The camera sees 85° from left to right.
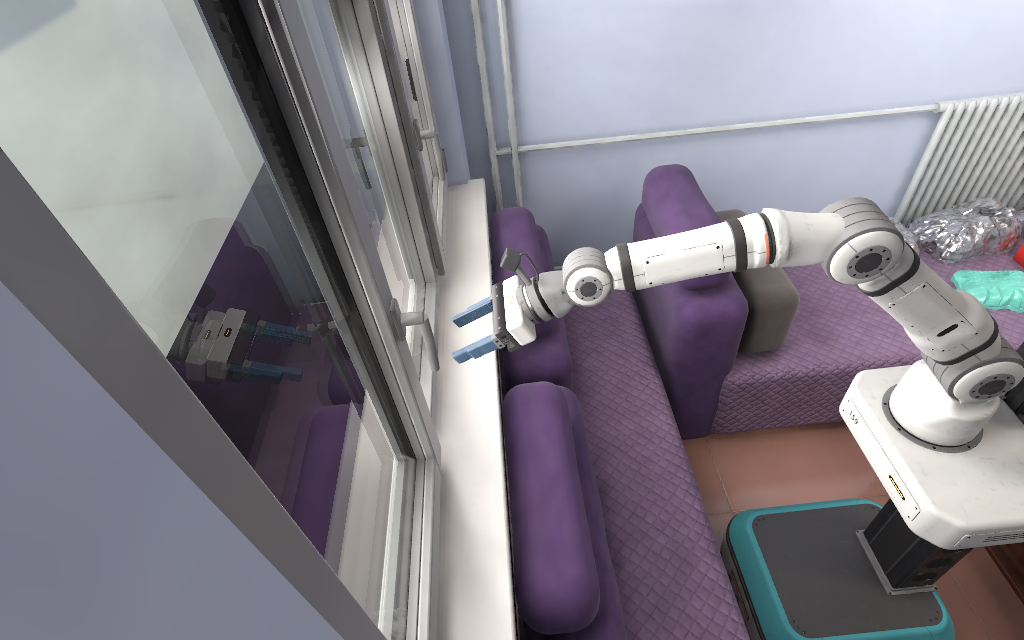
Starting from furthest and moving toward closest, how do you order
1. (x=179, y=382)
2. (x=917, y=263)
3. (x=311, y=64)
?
1. (x=917, y=263)
2. (x=311, y=64)
3. (x=179, y=382)

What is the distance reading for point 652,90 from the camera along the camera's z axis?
6.527ft

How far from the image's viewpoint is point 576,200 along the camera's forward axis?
228.4 centimetres

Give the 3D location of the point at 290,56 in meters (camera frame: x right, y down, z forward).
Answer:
(-0.220, -0.262, 0.556)

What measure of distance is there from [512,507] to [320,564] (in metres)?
0.754

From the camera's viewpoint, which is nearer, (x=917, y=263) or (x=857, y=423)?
(x=917, y=263)

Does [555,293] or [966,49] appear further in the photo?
[966,49]

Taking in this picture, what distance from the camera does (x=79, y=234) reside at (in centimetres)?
247.3

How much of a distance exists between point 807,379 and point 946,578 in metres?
0.732

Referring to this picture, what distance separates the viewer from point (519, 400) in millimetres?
1339

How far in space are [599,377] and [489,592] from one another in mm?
1065

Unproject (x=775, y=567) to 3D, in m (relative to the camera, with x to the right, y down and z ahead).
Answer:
(0.750, 0.704, 1.595)

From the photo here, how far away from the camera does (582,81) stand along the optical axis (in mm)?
1950

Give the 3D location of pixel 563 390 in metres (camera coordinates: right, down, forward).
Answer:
(0.141, 0.193, 1.537)

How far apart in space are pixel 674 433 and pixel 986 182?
178.5cm

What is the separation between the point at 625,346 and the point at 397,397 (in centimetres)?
125.9

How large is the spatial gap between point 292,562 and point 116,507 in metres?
0.285

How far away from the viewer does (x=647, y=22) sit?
6.008ft

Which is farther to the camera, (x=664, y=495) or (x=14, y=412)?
(x=664, y=495)

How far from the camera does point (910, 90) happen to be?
2.057 m

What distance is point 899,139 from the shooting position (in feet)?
7.198

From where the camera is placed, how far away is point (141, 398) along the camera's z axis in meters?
0.276

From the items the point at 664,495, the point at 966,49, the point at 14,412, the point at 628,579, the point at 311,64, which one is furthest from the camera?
the point at 966,49
